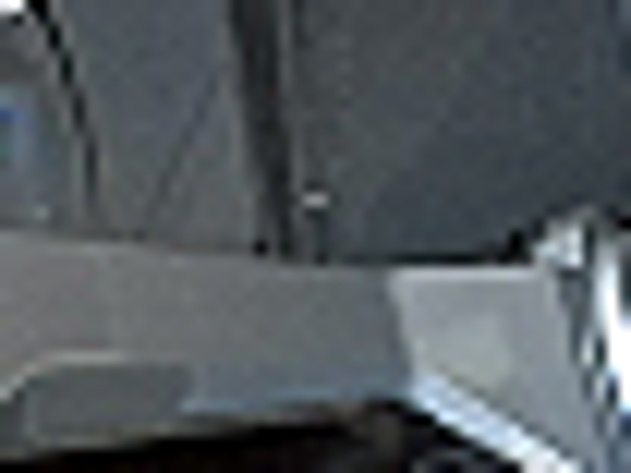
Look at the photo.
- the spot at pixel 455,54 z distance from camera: 0.518 m
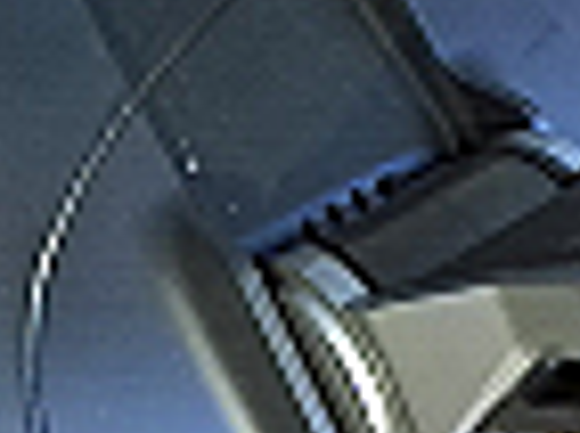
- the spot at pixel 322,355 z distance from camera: 0.366 m
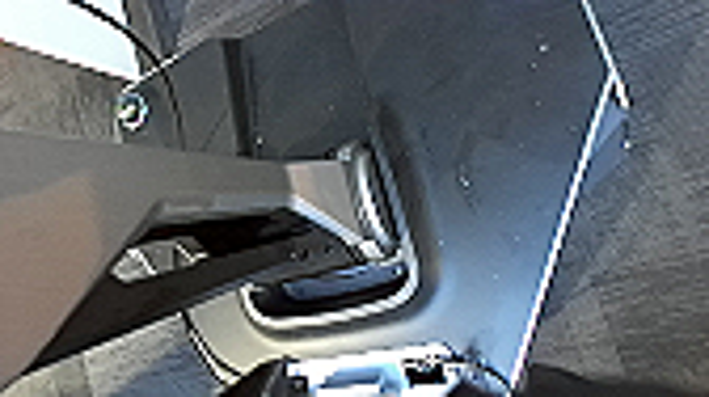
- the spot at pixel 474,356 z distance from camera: 0.374 m
